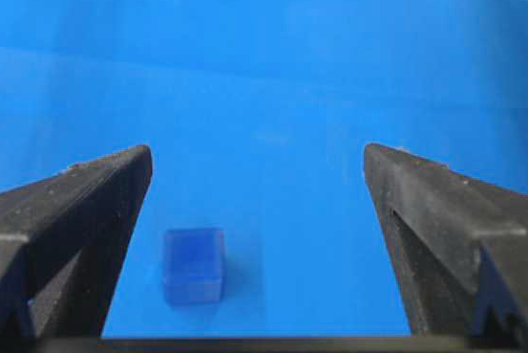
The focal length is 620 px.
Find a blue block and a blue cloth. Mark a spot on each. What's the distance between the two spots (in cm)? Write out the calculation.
Blue block: pixel (194, 261), depth ~ 39.8 cm
Blue cloth: pixel (117, 32), depth ~ 56.6 cm
Offset in the image plane ~ 19.5 cm
Depth offset = 56.6 - 39.8 = 16.8 cm
Total distance = sqrt(offset in the image plane**2 + depth offset**2) = sqrt(19.5**2 + 16.8**2) = 25.7 cm
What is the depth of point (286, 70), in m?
0.562
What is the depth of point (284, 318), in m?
0.421
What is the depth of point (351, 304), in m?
0.433
